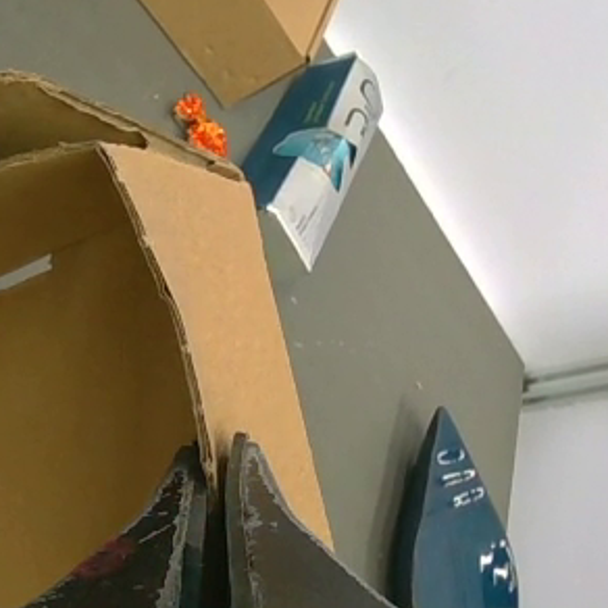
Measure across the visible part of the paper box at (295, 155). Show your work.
True span ~ 6.3 cm
Edge pixels: (258, 139), (350, 180)
Span in pixels = sqrt((350 - 258)**2 + (180 - 139)**2) = 101 px
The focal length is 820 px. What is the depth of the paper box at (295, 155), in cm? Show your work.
Depth = focal length * true span / span in pixels = 820 * 6.3 / 101 = 51.1 cm
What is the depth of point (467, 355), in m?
0.70
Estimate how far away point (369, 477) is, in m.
0.53
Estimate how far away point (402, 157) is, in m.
0.69
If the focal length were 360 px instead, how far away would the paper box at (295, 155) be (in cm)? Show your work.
Depth = focal length * true span / span in pixels = 360 * 6.3 / 101 = 22.5 cm
